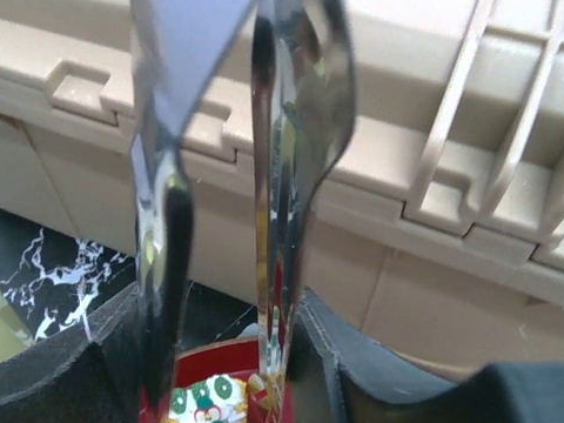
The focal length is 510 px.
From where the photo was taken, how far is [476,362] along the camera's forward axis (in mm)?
259

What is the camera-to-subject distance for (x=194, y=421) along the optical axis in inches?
9.64

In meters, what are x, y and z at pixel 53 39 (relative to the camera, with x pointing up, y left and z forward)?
(0.066, 0.088, 0.191)

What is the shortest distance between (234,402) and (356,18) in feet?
0.615

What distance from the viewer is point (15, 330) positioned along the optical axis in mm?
240

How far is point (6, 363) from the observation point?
8.3 centimetres

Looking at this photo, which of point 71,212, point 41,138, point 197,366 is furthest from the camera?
point 71,212

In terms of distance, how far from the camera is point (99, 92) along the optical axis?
0.609ft

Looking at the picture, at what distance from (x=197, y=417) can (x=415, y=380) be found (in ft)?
0.639

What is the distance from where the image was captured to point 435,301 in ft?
0.754

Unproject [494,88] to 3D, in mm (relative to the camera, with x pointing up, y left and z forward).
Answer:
(33, -56, 143)

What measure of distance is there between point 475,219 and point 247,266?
15.2 centimetres

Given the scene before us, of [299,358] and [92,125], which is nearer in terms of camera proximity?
[299,358]

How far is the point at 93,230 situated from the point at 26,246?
0.065 metres

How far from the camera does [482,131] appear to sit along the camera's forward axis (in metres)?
0.150

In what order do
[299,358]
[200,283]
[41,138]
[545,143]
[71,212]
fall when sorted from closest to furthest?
[299,358]
[545,143]
[41,138]
[71,212]
[200,283]

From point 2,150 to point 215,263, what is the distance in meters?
0.140

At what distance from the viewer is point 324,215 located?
0.179 metres

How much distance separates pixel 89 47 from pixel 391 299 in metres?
0.170

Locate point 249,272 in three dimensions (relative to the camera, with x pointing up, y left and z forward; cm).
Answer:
(-3.4, 1.9, 28.4)

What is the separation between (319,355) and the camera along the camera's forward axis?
0.089 metres

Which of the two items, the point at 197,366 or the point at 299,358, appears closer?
the point at 299,358

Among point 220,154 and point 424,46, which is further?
point 220,154
